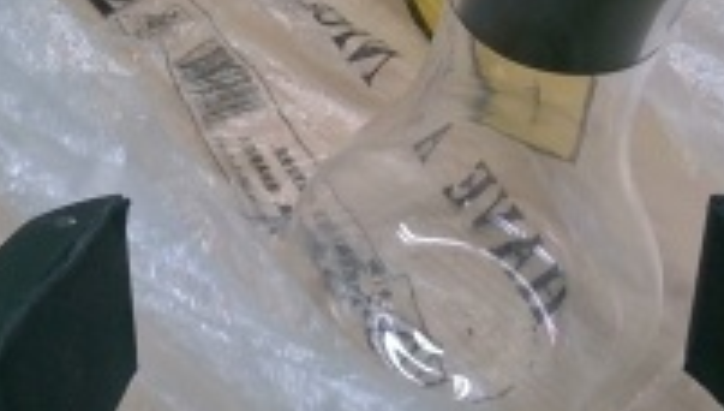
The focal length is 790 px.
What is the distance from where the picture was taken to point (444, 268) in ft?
0.74

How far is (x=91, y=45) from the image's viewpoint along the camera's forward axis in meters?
0.21

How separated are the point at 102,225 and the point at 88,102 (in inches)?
4.55

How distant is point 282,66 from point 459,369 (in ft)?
0.41

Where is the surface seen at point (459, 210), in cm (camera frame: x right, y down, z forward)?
(2.9, 0.2, 23.9)

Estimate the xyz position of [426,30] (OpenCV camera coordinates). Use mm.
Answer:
(24, -66, 293)

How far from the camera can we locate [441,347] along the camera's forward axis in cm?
21.1

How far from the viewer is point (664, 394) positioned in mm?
208

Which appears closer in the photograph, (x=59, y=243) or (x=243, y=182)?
(x=59, y=243)

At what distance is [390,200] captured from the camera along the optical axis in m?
0.24

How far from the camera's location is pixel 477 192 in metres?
0.24

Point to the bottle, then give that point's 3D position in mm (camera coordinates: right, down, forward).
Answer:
[488,246], at (37, 12, 232)

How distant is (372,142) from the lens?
25.3 centimetres

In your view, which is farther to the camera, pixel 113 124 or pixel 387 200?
pixel 387 200

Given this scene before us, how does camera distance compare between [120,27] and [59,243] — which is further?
[120,27]

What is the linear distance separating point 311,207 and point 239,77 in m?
0.06

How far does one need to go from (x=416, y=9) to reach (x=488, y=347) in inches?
5.56

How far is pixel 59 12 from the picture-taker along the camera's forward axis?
211mm
